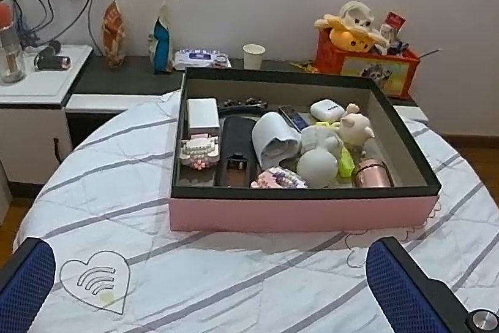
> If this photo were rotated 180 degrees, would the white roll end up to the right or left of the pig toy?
Right
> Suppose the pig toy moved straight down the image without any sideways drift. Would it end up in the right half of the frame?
Yes
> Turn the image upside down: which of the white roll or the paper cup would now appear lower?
The paper cup
